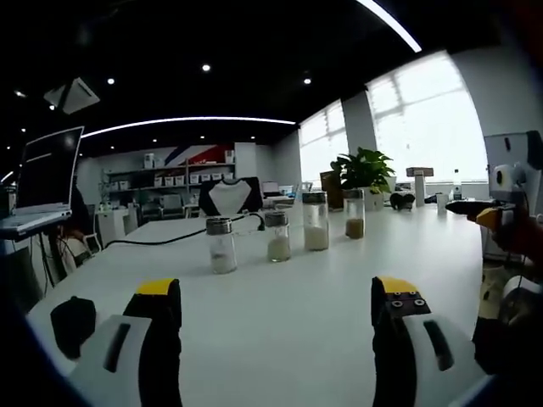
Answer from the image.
A string stretched from pixel column 201, row 73 to pixel column 237, row 284 would measure 3339 mm.
The distance from the camera to pixel column 243, row 175 is 5268 mm.
As far as I can tell, pixel column 283, row 244 is 322 mm from the camera.
From the lens, pixel column 230, row 330 is about 137 mm away.
